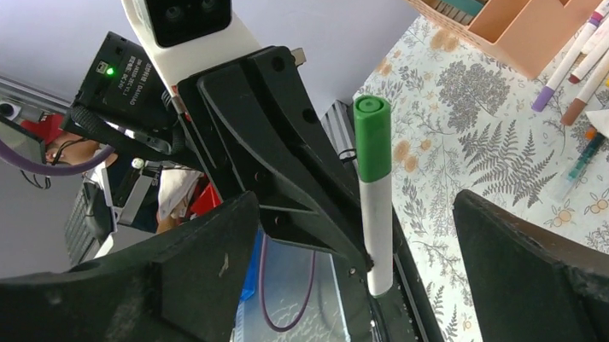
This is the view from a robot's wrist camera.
Input: Edge to edge, how wide is the green-capped marker at column 373, row 111?
Output: 11 mm.
Input: How far does the camera sit from the green-capped marker at column 373, row 111?
Output: 116 mm.
